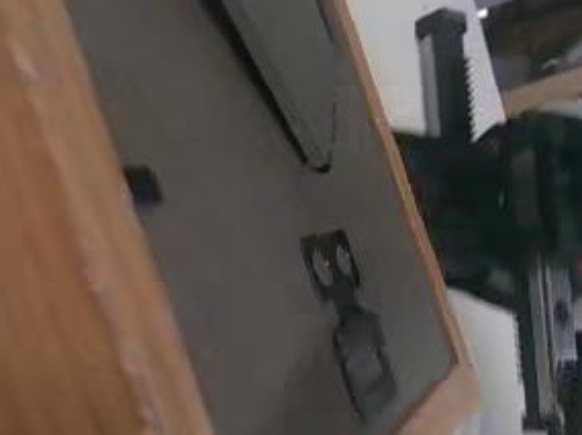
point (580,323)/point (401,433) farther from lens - point (580,323)
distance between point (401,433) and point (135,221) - 81 millimeters
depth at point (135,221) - 83 millimeters
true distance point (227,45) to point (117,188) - 51 millimeters
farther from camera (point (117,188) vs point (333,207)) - point (333,207)
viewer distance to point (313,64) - 152 millimeters
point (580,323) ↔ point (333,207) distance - 112 millimeters
